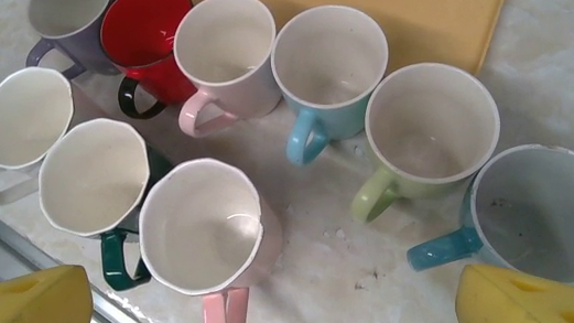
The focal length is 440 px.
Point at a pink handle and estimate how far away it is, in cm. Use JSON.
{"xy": [223, 308], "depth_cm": 26.3}
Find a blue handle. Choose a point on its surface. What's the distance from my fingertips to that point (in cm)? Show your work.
Where the fingertips would meet: pixel (274, 286), depth ≈ 9.3 cm
Blue handle: pixel (301, 151), depth ≈ 29.9 cm
Ahead = object depth - fingertip depth = 29.9 - 9.3 = 20.6 cm
Right of the fingertips ≈ 2.0 cm
Down from the fingertips ≈ -1.5 cm
Distance = √(ahead² + right² + down²) = √(20.6² + 2.0² + (-1.5)²) = 20.8 cm
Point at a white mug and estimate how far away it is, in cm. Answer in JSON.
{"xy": [210, 236], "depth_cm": 36.8}
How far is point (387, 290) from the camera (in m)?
0.34
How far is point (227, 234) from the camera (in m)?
0.38
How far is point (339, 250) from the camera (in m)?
0.36
